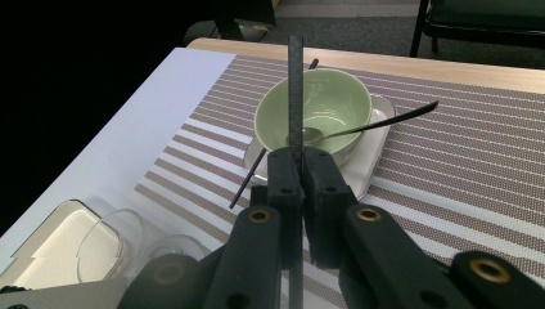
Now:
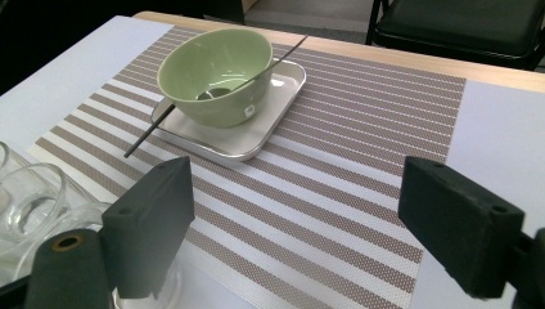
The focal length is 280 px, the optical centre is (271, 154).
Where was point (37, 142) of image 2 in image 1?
[137, 188]
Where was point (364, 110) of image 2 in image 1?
[466, 143]
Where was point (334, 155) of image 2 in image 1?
[444, 197]
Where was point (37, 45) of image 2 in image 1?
[90, 71]
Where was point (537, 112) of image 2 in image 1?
out of view
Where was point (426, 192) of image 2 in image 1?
on the gripper
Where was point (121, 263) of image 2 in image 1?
on the gripper
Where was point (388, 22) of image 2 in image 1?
[440, 11]
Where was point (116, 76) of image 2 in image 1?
[192, 115]
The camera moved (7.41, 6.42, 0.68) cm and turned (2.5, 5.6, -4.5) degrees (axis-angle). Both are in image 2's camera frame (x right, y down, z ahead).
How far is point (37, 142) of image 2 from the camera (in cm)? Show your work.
Same point in image 1: (137, 188)
Lens distortion: small
Corrected for the turn = (137, 188) rotated by (-2.5, -5.6, 4.5) degrees = (98, 190)
Disparity in x = 98 − 37 = 61 px
Pixels from centre = 98 − 271 = -173 px
Depth = (focal length × move right − pixels from centre × move ahead) / disparity = (280 × 7.41 − (-173) × 0.68) / 61 = (2074.8 − (-117.64)) / 61 = 2192.44 / 61 = 35.9 cm
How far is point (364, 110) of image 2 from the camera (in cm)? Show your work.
Same point in image 1: (466, 143)
Lens distortion: small
Corrected for the turn = (466, 143) rotated by (-2.5, -5.6, 4.5) degrees = (428, 169)
Disparity in x = 428 − 364 = 64 px
Pixels from centre = 428 − 271 = 157 px
Depth = (focal length × move right − pixels from centre × move ahead) / disparity = (280 × 7.41 − 157 × 0.68) / 64 = (2074.8 − 106.76) / 64 = 1968.04 / 64 = 30.8 cm
